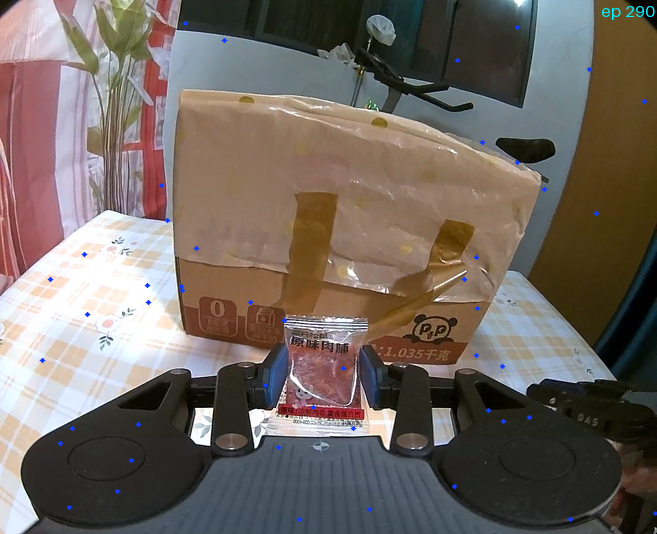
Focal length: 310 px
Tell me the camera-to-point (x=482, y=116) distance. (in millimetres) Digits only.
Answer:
1131
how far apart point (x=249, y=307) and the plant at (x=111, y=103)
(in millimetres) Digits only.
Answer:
550
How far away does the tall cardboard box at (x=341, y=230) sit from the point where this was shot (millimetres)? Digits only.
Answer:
222
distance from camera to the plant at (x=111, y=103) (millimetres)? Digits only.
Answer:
436
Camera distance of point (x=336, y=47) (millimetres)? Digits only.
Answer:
1376
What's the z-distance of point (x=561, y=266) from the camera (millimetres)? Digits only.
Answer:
640
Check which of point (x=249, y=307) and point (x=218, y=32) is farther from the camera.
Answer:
point (x=218, y=32)
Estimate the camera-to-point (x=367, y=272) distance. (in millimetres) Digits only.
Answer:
238
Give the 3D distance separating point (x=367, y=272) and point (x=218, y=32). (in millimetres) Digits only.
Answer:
1254
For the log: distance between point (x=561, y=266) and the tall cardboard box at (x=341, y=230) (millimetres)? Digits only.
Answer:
762
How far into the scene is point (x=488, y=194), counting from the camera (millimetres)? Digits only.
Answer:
205
